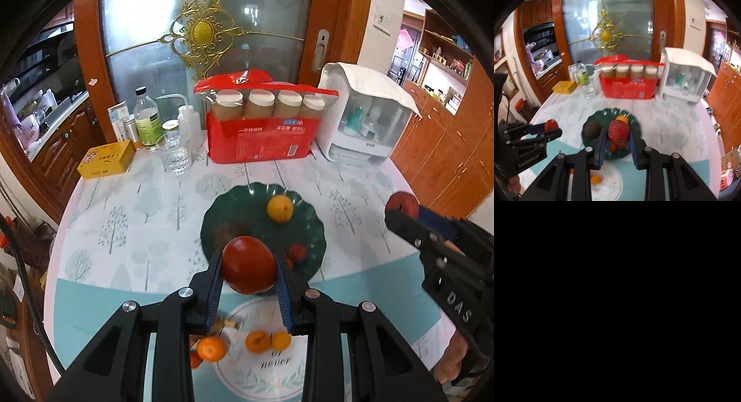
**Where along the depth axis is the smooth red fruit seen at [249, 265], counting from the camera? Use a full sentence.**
From the look of it, the smooth red fruit seen at [249, 265] is 104 millimetres from the camera.

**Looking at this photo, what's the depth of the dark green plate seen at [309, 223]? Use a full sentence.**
The dark green plate seen at [309, 223] has a depth from the camera of 383 millimetres.

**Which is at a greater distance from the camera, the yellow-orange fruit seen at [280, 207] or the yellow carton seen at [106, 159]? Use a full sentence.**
Out of the yellow-orange fruit seen at [280, 207] and the yellow carton seen at [106, 159], the one further from the camera is the yellow carton.

